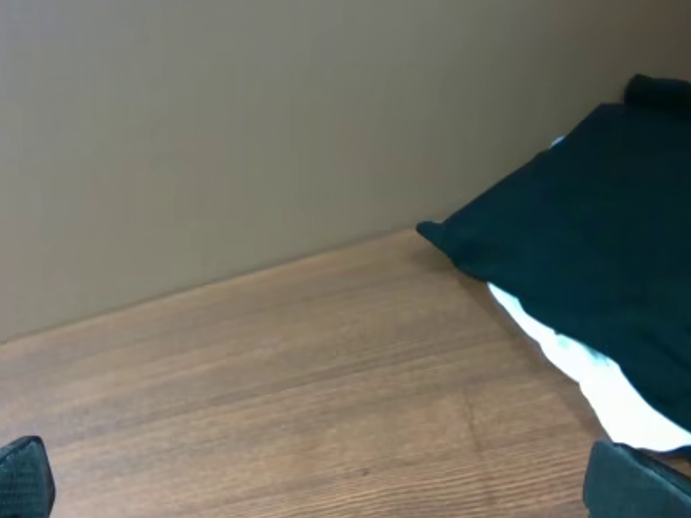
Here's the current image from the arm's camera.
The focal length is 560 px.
Prompt: Going 61 cm along the direction the fingers point: short of the dark fabric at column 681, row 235 still?
Response: no

Prompt: Exercise: find the lateral displacement from the fingertips to the dark fabric. Answer in a sentence.
Response: My estimate is 24.2 cm to the right.

